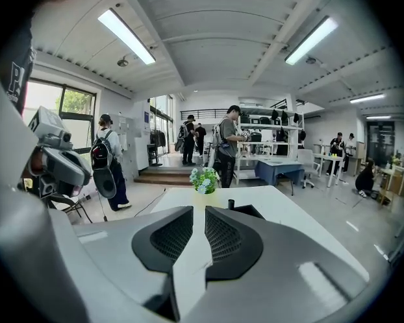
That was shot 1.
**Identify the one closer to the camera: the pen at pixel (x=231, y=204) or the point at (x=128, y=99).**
The pen at pixel (x=231, y=204).

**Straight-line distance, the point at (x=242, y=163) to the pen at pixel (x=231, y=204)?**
Approximately 3.3 m.

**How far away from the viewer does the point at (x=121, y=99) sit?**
Approximately 2.2 m.

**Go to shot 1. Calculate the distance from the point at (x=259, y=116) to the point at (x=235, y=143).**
Approximately 1.4 m.

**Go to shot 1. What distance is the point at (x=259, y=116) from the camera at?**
Approximately 2.1 m.

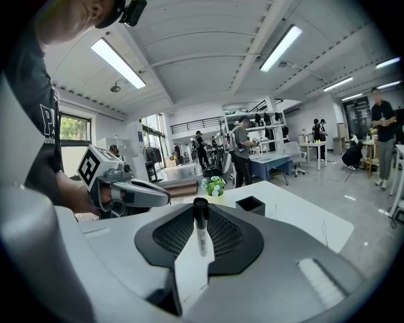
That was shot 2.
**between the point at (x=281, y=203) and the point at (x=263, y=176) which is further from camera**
The point at (x=263, y=176).

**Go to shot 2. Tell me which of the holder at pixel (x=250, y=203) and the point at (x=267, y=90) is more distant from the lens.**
The point at (x=267, y=90).

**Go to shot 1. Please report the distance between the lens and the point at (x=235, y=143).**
Approximately 1.5 m.

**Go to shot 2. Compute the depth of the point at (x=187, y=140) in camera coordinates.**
Approximately 4.8 m.

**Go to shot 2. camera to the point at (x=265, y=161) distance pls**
Approximately 1.7 m.

